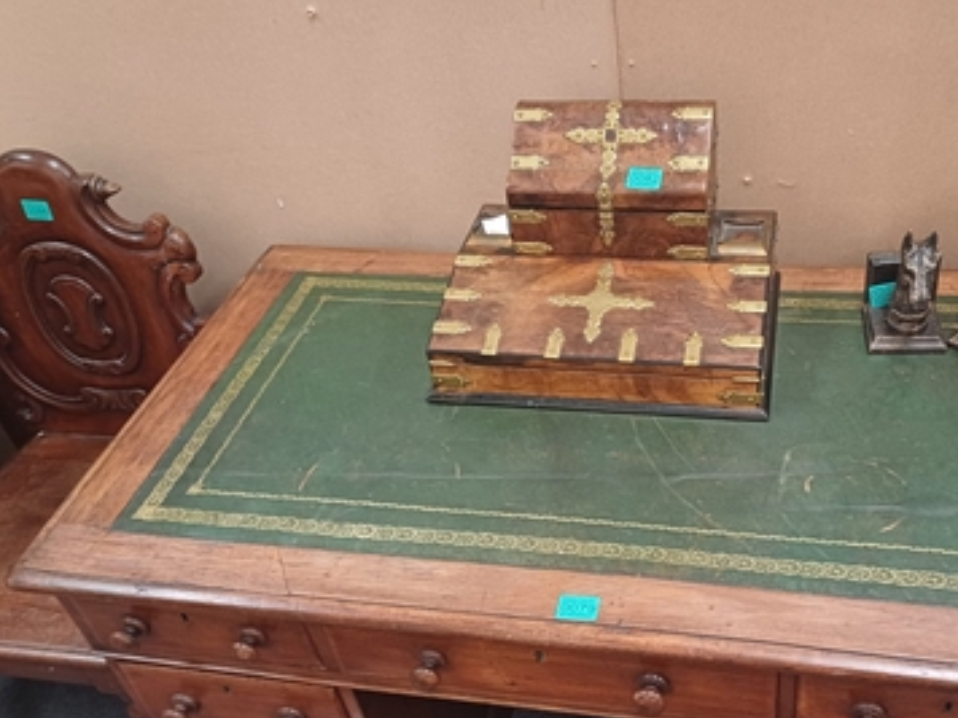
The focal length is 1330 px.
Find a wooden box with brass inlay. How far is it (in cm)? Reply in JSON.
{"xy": [606, 334], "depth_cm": 140.3}
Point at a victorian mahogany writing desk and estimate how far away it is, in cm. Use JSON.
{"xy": [628, 595], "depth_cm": 124.2}
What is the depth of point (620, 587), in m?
1.25
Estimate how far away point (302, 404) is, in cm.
147.9
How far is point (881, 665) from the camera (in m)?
1.18
